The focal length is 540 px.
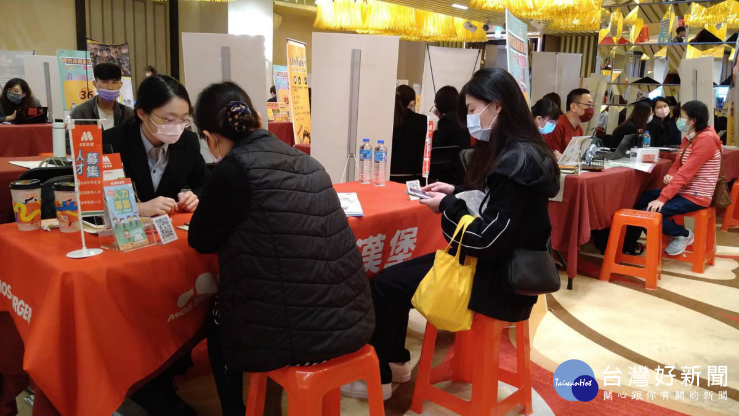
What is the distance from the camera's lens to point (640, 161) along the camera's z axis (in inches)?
181

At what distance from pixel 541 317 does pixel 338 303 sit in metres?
1.46

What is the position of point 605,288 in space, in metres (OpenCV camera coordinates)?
(1.70, 0.58, 3.93)

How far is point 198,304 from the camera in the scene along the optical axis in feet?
6.11

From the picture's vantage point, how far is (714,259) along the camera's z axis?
15.3ft

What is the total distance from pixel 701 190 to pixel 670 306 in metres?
1.15

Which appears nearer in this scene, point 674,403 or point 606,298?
point 674,403

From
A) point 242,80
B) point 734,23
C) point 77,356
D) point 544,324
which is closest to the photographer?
point 77,356

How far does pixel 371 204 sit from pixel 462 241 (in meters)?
0.74

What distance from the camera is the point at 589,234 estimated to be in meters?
3.68

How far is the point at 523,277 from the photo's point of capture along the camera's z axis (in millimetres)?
1874

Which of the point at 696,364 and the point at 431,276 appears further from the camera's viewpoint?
the point at 696,364

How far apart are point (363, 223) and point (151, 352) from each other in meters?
0.98

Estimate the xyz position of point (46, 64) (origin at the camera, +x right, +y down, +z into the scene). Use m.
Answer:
(-3.54, -1.58, 5.96)

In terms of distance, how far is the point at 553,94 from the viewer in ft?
18.2

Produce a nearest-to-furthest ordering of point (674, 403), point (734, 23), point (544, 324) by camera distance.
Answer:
point (674, 403) → point (544, 324) → point (734, 23)

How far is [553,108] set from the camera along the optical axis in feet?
14.7

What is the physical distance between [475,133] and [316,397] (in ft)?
3.80

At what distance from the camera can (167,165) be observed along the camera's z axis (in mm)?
2338

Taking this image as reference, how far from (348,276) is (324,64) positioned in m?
2.39

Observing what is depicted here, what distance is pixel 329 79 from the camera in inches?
147

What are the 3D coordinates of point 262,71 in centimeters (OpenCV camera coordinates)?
(-78, -99, 392)

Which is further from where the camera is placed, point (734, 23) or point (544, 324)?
point (734, 23)
